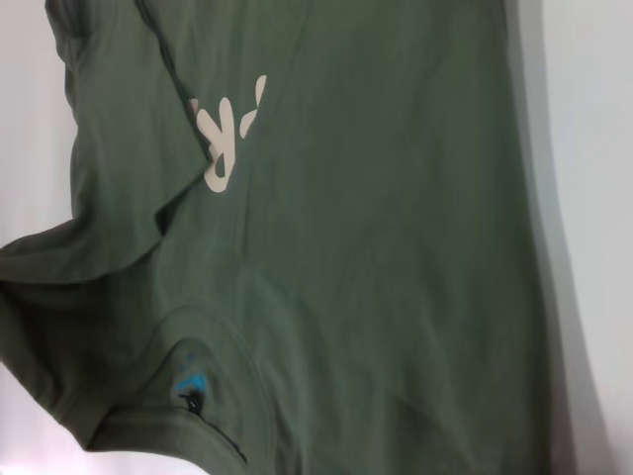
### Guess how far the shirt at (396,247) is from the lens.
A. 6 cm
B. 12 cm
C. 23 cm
C

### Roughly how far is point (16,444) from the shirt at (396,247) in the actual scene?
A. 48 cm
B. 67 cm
B

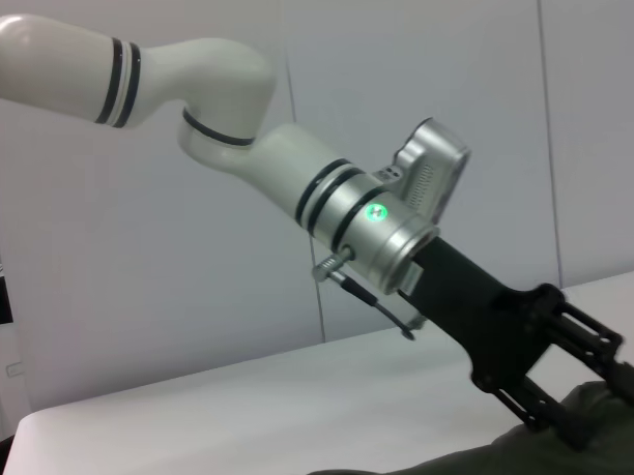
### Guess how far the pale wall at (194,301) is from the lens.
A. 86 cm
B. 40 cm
A

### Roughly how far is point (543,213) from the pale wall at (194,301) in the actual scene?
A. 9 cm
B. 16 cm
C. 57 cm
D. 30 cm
C

